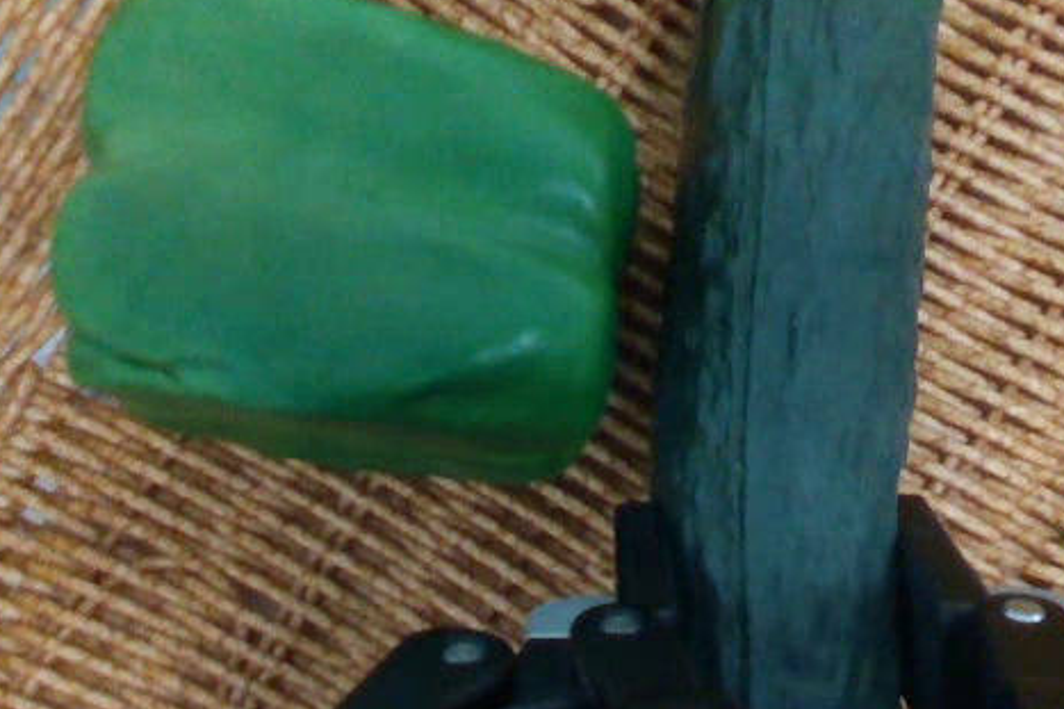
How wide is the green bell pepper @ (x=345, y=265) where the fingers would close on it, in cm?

7.6 centimetres

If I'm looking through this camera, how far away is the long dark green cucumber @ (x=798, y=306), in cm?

17.6 centimetres

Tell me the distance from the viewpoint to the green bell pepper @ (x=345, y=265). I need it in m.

0.189 metres

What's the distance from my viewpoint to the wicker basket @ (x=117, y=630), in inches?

9.3 inches

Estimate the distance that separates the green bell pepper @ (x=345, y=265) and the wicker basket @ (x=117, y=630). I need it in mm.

87 millimetres

